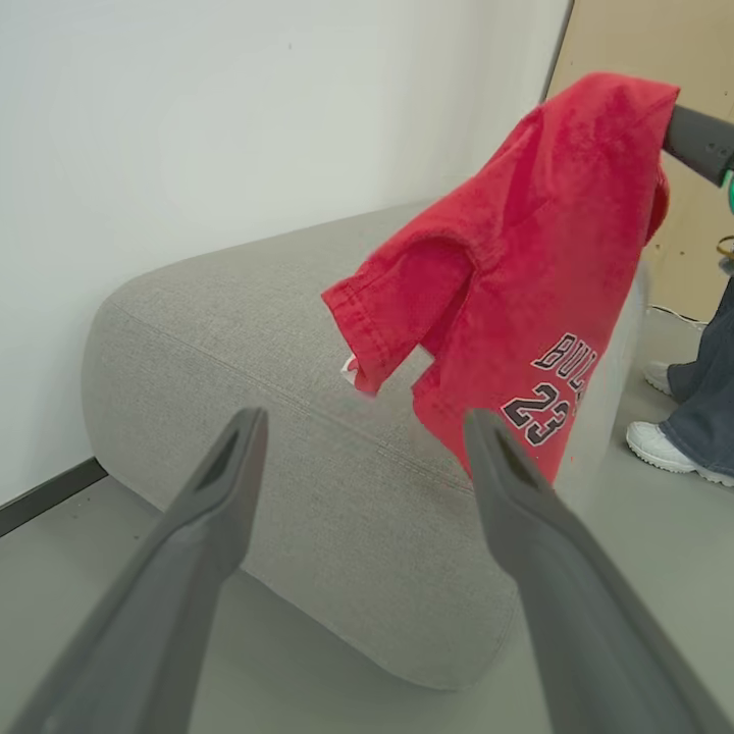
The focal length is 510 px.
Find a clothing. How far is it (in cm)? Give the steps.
Position in the image: (494, 283)
Edges: (423, 423), (562, 93)
Size in the image = √((562 - 423)² + (423 - 93)²) = 358 px
Real size ≈ 18.8 cm
Distance from the camera = focal length · real size / size in the image = 510 · 18.8 / 358 = 26.8 cm
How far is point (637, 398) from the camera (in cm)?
123.3
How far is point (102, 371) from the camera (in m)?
0.540
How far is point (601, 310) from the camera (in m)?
0.263
